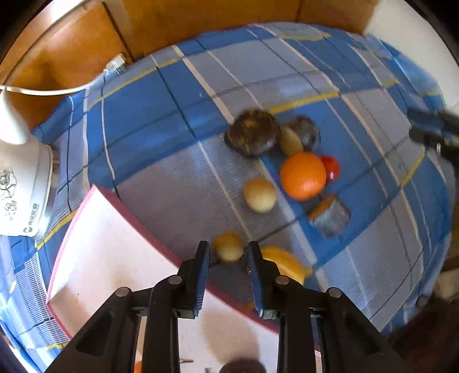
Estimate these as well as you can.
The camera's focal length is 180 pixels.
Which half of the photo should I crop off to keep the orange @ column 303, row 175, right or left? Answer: left
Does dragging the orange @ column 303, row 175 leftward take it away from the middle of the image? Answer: no
